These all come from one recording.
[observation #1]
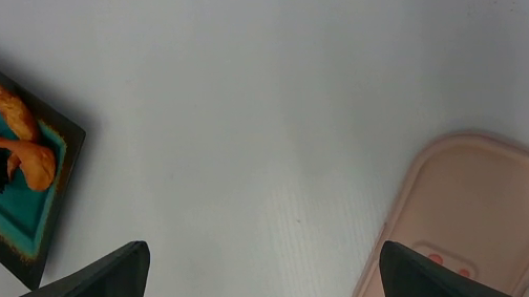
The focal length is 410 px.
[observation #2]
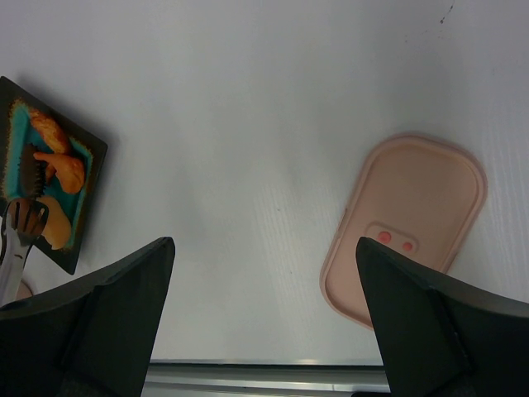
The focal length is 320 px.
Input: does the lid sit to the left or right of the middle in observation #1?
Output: right
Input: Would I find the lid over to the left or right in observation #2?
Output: right
